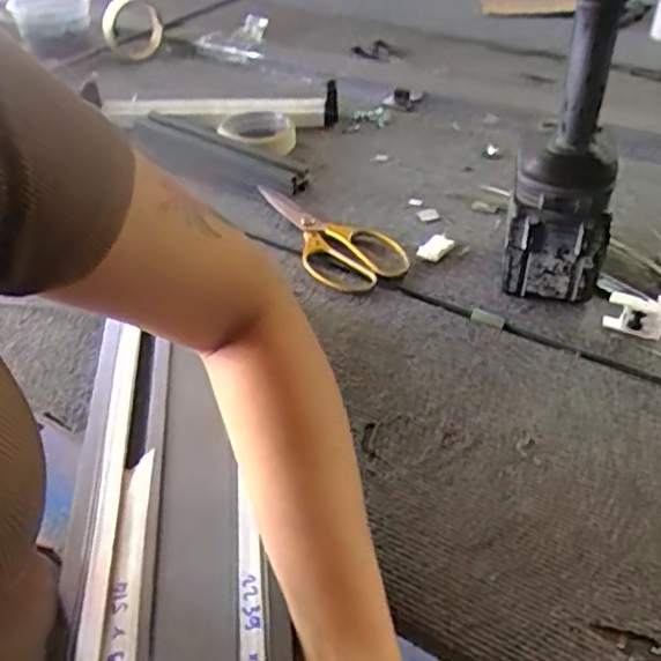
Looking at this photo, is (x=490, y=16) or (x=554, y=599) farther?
(x=490, y=16)

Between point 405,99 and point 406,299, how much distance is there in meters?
0.445

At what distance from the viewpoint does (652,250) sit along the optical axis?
2.215ft

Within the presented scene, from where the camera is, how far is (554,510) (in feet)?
1.437

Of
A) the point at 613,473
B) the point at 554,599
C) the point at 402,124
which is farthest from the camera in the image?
the point at 402,124

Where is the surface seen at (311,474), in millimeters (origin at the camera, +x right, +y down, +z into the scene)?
(-10, 77, 369)

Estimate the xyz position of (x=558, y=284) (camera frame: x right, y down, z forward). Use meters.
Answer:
(0.191, -0.038, 0.581)

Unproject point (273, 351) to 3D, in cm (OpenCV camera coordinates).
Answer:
(-3.2, 1.2, 38.3)

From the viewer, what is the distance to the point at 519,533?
0.425 metres

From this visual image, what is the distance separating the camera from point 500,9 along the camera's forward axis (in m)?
1.719

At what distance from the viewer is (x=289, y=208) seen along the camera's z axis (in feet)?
2.329

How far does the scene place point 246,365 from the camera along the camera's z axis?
386mm

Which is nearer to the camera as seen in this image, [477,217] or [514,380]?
[514,380]

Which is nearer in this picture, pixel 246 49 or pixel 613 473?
pixel 613 473

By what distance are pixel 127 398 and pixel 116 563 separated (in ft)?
0.389

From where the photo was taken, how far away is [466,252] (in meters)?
0.665

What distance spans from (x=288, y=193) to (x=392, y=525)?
41.7cm

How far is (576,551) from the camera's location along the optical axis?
1.369ft

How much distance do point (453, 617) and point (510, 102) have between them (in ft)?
2.377

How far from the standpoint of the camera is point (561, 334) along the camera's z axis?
56.7 centimetres

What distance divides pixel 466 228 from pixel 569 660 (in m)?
0.434

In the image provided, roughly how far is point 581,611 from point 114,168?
0.336 meters

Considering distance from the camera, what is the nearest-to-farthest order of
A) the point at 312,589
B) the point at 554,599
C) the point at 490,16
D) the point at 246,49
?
the point at 312,589
the point at 554,599
the point at 246,49
the point at 490,16
